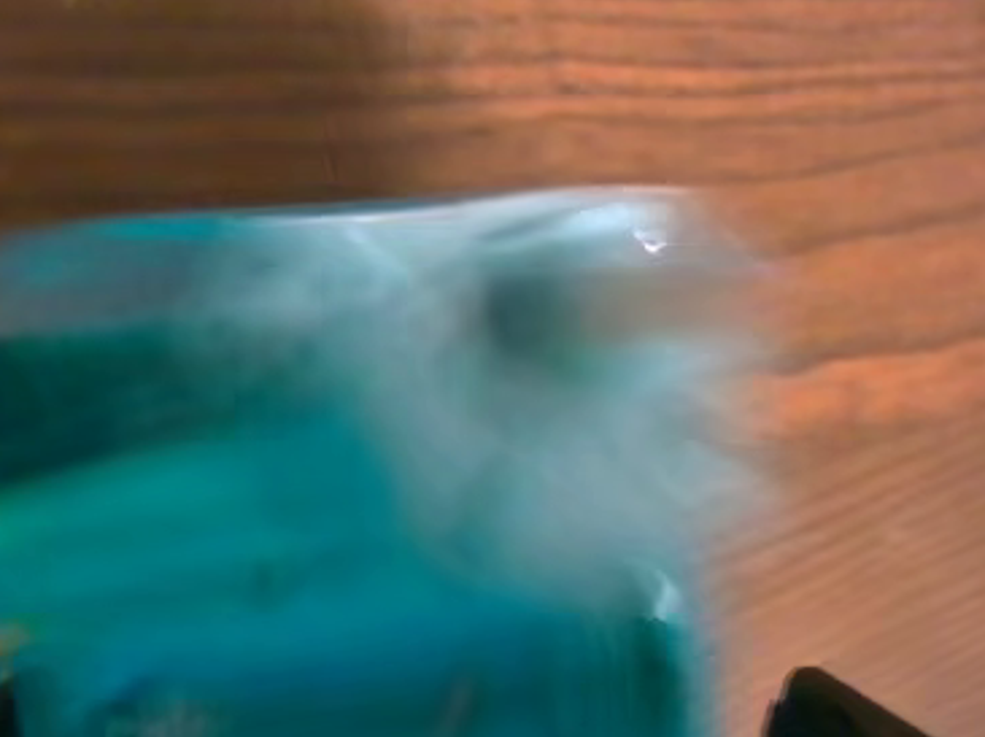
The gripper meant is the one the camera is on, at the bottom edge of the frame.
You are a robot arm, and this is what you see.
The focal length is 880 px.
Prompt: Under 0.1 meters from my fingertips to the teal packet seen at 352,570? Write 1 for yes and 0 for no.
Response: 1

